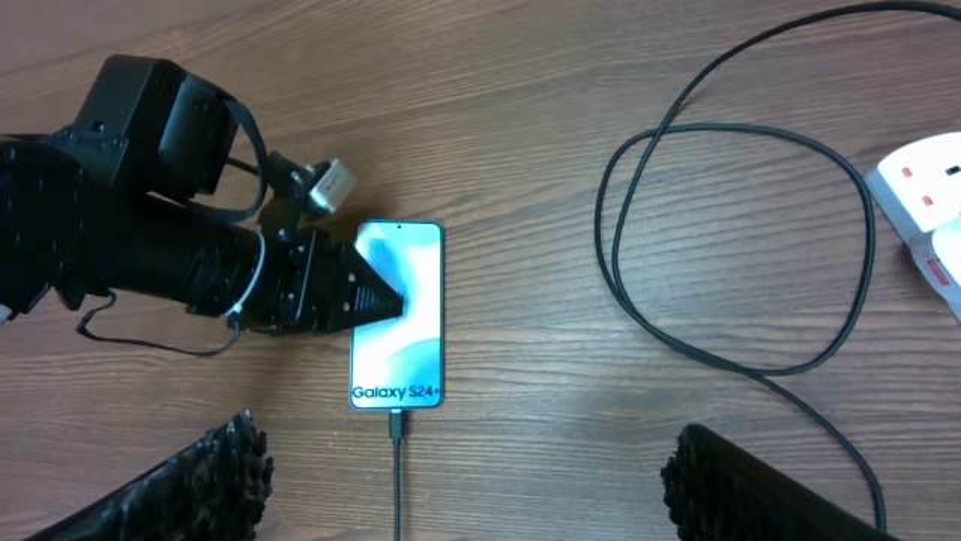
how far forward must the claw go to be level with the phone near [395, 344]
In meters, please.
Around 0.280 m.
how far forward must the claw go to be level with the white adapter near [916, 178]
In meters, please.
Around 0.246 m.
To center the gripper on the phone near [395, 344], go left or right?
Left.
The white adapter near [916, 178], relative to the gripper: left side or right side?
Right.
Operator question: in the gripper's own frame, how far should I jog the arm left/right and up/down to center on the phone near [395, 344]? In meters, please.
Left: 0.071 m and down: 0.161 m.
